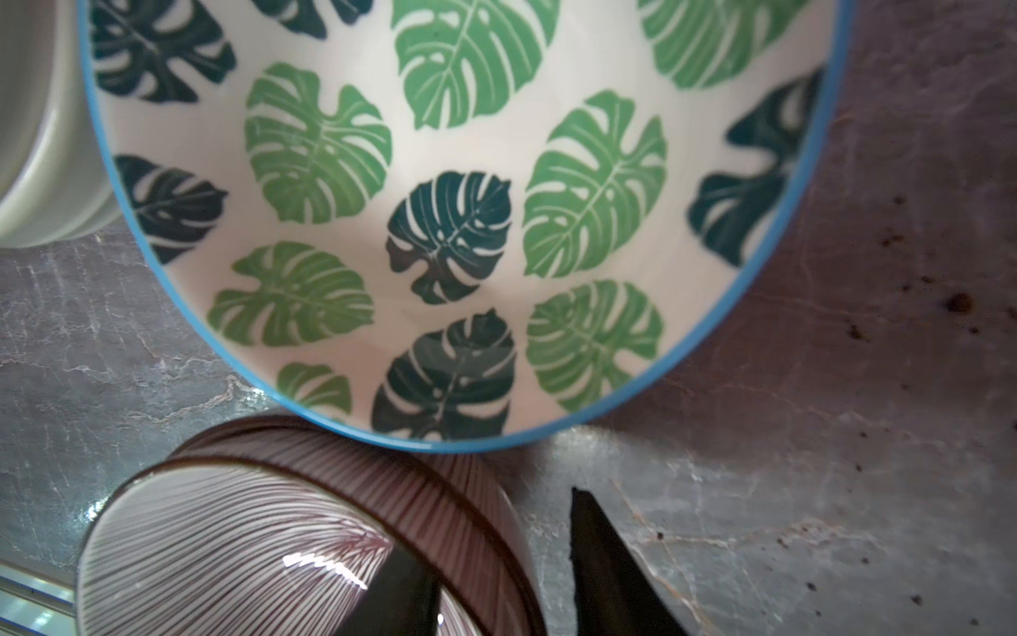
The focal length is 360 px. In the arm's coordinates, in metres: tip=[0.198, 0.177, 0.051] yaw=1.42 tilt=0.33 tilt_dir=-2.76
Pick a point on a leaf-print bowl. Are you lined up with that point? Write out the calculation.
Leaf-print bowl: at (457, 208)
Where the gripper would land: (523, 432)
Error right in the image ≈ -0.017 m
Error up in the image ≈ 0.075 m
Image right, in the arm's axes = (cos(yaw), sin(yaw)) = (cos(1.42), sin(1.42)) = (0.150, 0.989)
Image up, in the arm's axes = (-sin(yaw), cos(yaw)) = (-0.989, 0.150)
Move = error right × image right + error up × image up = -0.017 × (0.150, 0.989) + 0.075 × (-0.989, 0.150) = (-0.077, -0.006) m
New position = tip + move = (0.198, 0.177) + (-0.077, -0.006) = (0.121, 0.171) m
Distance to move = √((-0.077)² + (-0.006)²) = 0.077 m
Lined up (within 0.02 m)? 0.077 ≥ 0.02, so no
